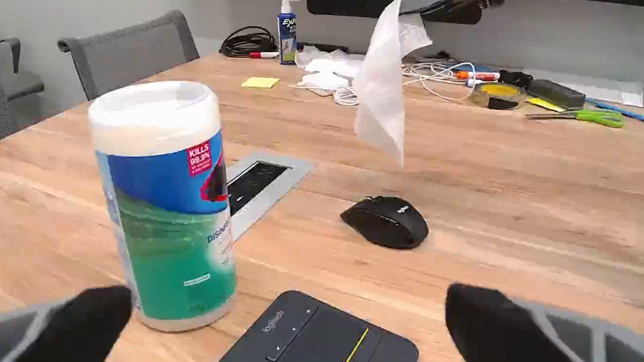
If the true camera distance of the spray bottle at column 288, row 30 were mistakenly recorded as the distance of the white wipes canister, would the recorded value for the white wipes canister be too high or too low? -> too high
If the robot must leave behind whichever item appears nearer the top of the photo, which of the spray bottle at column 288, row 30 or the white wipes canister does it take? -> the white wipes canister
If a lamp at the camera lit two equally pale objects, which would get less light, the white wipes canister or the spray bottle at column 288, row 30? -> the spray bottle
Is the x-value of the white wipes canister larger than that of the white disinfecting wipe in the image? -> no
In standard image coordinates, is the x value of the white wipes canister less than half the image width? -> yes
Turn the image a quarter turn counterclockwise. Which of the spray bottle at column 288, row 30 or the white wipes canister would then be further left? -> the spray bottle
